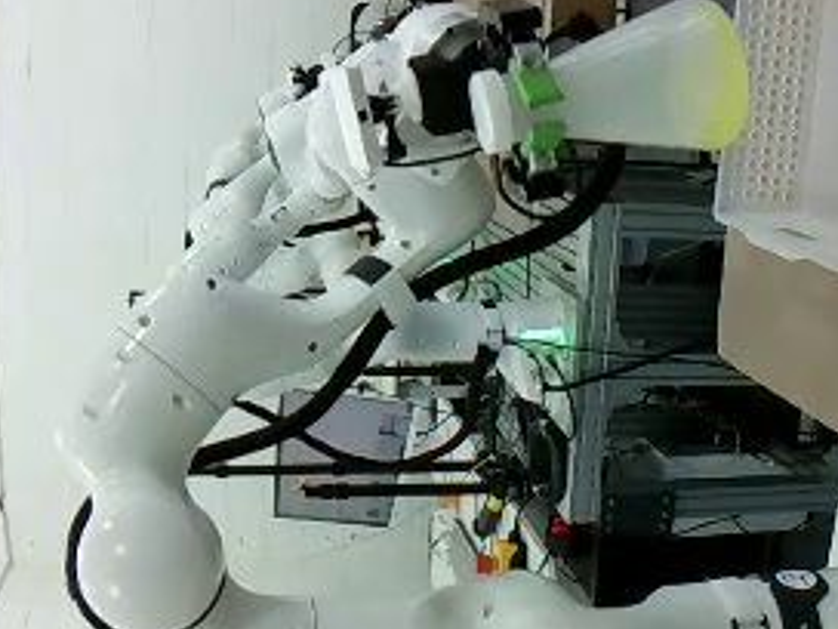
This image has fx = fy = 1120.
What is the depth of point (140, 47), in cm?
448.5
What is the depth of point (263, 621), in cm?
82.2
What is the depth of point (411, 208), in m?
0.849
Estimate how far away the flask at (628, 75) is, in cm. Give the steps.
True size ≈ 12.5 cm
Opposite edges: (553, 75), (747, 75)
Size in pixels = 747 − 553 = 194 px
Depth = focal length × true size ÷ size in pixels = 1120 × 12.5 ÷ 194 = 72.2 cm
